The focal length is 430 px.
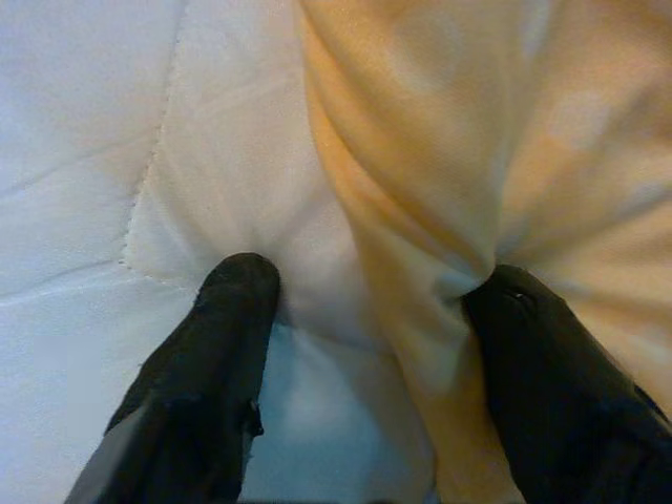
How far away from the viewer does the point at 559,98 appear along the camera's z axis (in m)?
0.082

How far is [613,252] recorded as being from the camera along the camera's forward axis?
9.1 centimetres

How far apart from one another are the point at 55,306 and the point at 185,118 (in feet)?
0.169

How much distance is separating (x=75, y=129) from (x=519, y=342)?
0.320ft

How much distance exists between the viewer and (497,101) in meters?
0.073

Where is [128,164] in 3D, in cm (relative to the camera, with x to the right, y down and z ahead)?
(-4.6, -1.9, 9.3)

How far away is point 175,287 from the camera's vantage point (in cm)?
10.0

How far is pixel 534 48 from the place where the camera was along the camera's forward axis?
0.248 ft

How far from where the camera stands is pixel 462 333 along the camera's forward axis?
0.281 feet

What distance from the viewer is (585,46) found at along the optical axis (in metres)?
0.080

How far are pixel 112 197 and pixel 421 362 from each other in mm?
75

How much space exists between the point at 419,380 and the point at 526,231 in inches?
1.48

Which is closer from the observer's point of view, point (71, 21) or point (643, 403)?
point (643, 403)

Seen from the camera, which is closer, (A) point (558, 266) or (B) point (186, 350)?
(B) point (186, 350)

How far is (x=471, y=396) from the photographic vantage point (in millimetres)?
86

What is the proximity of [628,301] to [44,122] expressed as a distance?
12.9cm

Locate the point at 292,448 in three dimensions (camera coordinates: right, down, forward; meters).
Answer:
(-0.011, 0.046, 0.101)

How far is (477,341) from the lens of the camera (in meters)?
0.087

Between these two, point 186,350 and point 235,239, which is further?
point 235,239

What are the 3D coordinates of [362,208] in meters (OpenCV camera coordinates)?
(0.004, -0.008, 0.081)

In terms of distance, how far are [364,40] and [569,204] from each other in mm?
52
